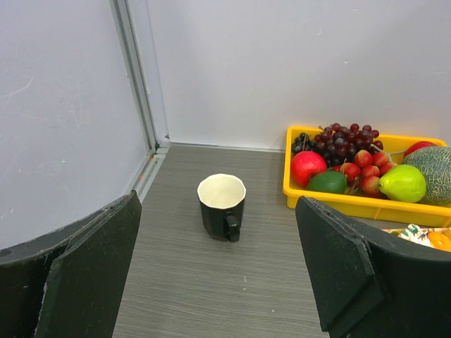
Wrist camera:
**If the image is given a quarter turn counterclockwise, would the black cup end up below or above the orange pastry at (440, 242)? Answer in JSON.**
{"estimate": "below"}

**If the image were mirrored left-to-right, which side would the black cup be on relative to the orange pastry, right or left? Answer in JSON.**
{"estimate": "right"}

